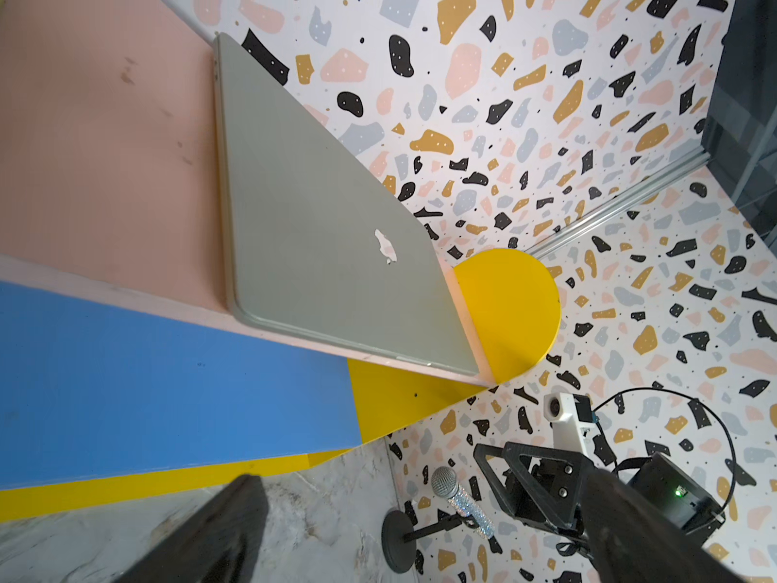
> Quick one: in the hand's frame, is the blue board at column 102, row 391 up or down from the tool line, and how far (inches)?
Down 5 in.
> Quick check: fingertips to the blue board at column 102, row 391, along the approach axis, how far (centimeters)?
~17 cm.
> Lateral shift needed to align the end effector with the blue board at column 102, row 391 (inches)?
Left 12 in.
